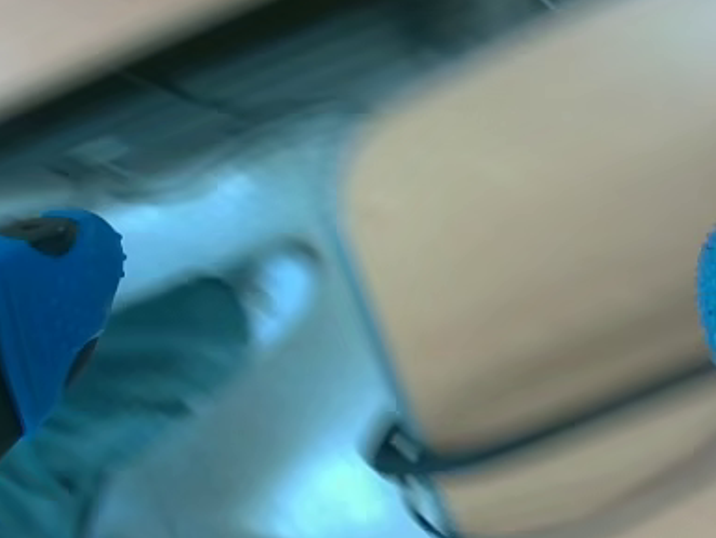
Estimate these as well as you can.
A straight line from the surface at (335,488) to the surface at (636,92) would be 977mm long.
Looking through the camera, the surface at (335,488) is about 1201mm away.
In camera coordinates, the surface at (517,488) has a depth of 390mm.
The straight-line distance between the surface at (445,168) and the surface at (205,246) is 867mm.
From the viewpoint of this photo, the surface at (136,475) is 1257mm away.
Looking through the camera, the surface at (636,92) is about 341mm away.
